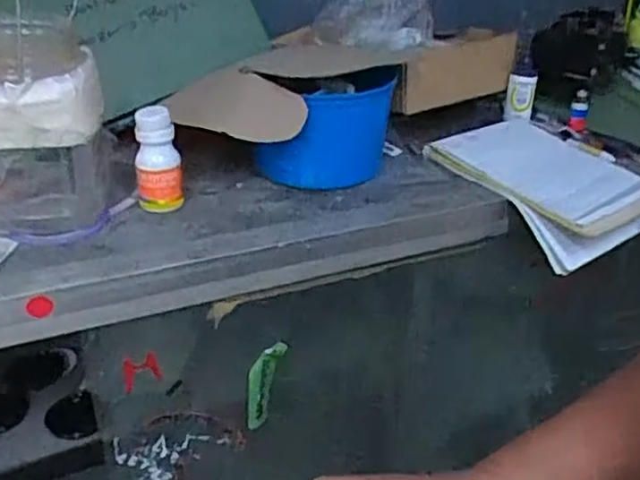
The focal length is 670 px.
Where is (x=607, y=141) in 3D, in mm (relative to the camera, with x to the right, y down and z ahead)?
(358, -123, 824)

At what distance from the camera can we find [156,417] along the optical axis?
0.639 metres

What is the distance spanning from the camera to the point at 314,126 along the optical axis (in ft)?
2.119

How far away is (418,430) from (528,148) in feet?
1.278

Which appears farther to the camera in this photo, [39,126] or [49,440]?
[49,440]

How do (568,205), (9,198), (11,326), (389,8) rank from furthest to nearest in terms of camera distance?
(389,8)
(568,205)
(9,198)
(11,326)

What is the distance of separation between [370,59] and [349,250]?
0.284 metres

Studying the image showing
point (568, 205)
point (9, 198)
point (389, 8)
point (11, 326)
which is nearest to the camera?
point (11, 326)

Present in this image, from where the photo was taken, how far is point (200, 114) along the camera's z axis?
0.625 metres

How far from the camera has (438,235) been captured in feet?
2.203

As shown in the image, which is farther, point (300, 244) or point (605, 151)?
point (605, 151)

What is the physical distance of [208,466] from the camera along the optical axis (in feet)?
2.557

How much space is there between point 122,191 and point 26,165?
0.088m

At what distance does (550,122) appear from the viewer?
0.874 m

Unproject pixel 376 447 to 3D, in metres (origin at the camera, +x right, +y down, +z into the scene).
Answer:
(0.073, 0.268, 0.865)

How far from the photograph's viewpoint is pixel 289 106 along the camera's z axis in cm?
62.8

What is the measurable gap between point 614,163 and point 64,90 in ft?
1.943

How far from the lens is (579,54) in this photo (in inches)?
34.99

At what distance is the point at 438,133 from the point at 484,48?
0.136 meters

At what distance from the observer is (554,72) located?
865mm

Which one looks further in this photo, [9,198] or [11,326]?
[9,198]

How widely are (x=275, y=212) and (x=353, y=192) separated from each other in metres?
0.092

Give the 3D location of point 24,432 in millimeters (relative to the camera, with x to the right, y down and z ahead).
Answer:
(-295, 192, 685)
